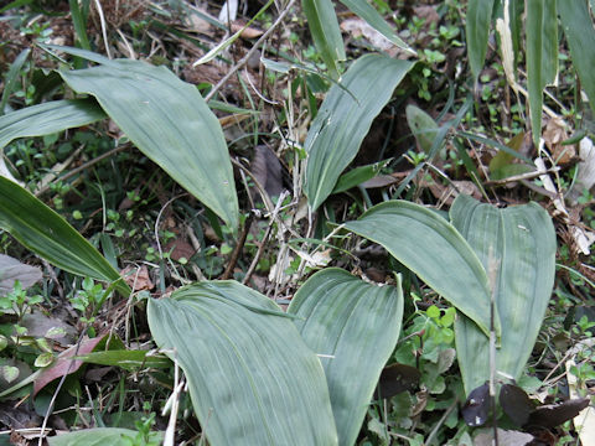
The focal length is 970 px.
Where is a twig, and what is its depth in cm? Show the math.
Pixel: (521, 176)
Opposite edges: (484, 183), (559, 169)
Span in pixels = √((559 − 484)² + (183 − 169)²) = 76 px
Real span ≈ 8.0 cm
Distance = focal length × real span / span in pixels = 970 × 8.0 / 76 = 102.1 cm
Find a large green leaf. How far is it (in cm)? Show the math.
Pixel: (512, 281)
Opposite edges: (500, 371), (512, 207)
Span in pixels = √((512 − 500)² + (371 − 207)²) = 164 px
Real span ≈ 13.8 cm
Distance = focal length × real span / span in pixels = 970 × 13.8 / 164 = 81.6 cm
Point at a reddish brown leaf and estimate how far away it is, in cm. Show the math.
Pixel: (66, 363)
Opposite edges: (34, 389), (104, 335)
Span in pixels = √((104 − 34)² + (389 − 335)²) = 88 px
Real span ≈ 7.1 cm
Distance = focal length × real span / span in pixels = 970 × 7.1 / 88 = 78.3 cm
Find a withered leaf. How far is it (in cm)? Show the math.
Pixel: (557, 413)
Opposite edges: (527, 423), (589, 400)
Span in pixels = √((589 − 527)² + (423 − 400)²) = 66 px
Real span ≈ 5.1 cm
Distance = focal length × real span / span in pixels = 970 × 5.1 / 66 = 75.0 cm
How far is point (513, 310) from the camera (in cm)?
78.2
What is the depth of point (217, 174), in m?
0.831
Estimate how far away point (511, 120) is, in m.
1.115
